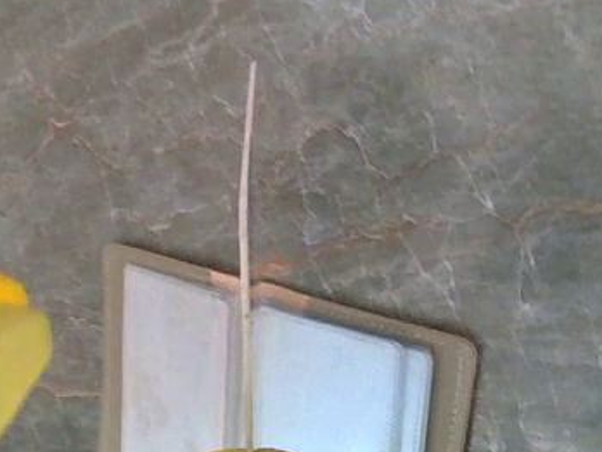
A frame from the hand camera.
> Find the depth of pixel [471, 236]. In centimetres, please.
20.3 centimetres
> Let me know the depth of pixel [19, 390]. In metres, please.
0.172 metres
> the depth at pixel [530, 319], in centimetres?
19.7 centimetres
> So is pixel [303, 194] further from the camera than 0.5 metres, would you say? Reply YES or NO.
NO
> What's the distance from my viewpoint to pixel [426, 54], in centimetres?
20.2 centimetres
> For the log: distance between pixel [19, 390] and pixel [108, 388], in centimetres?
13.3 centimetres
